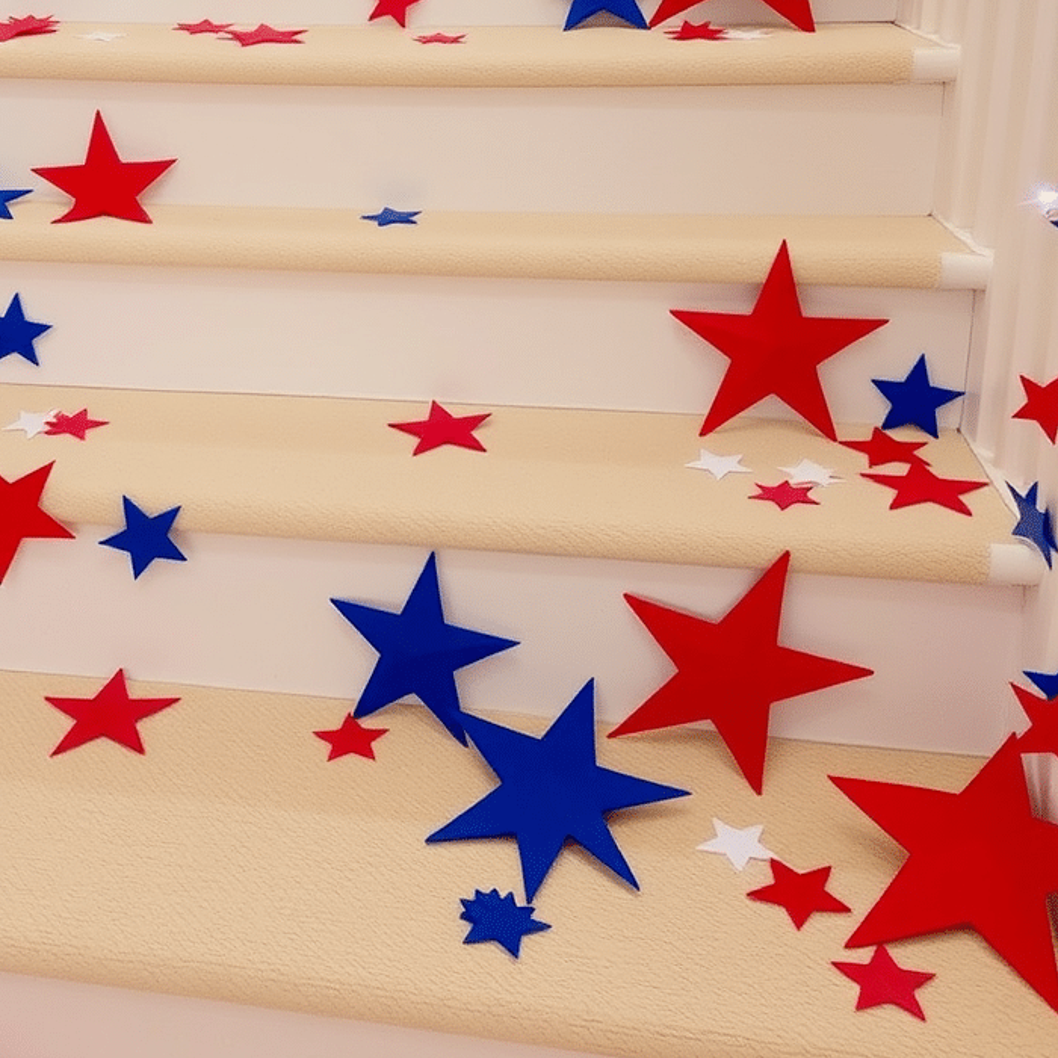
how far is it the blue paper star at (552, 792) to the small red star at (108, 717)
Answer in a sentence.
It comes to 39 cm.
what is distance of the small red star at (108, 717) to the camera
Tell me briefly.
About 159 cm.
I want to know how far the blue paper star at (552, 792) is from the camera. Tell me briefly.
146 cm, roughly.
